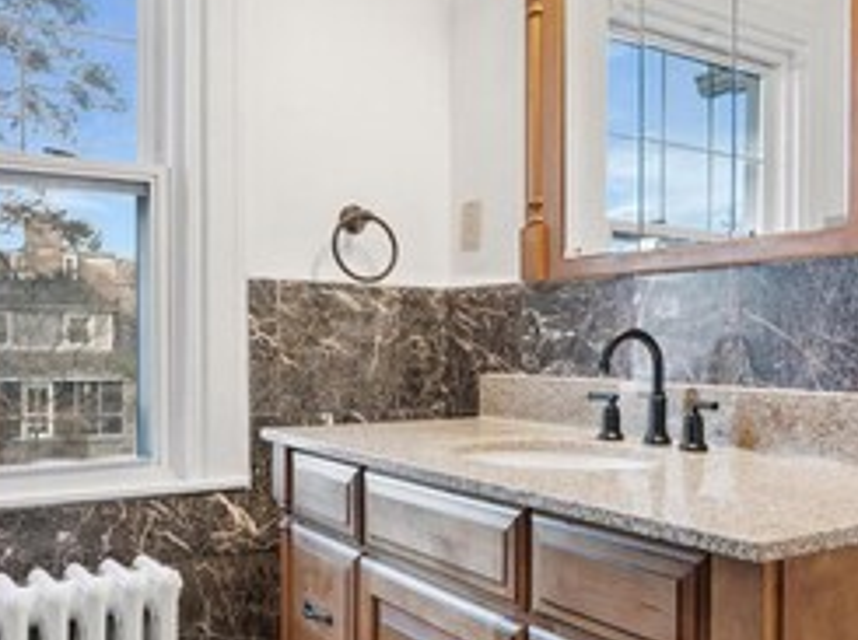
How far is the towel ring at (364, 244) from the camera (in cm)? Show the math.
Opposite edges: (362, 205), (362, 286)
Real size ≈ 20.0 cm
Apparent size = 286 - 205 = 81 px
Focal length ≈ 930 px
Distance from the camera = focal length * real size / apparent size = 930 * 20.0 / 81 = 229.6 cm
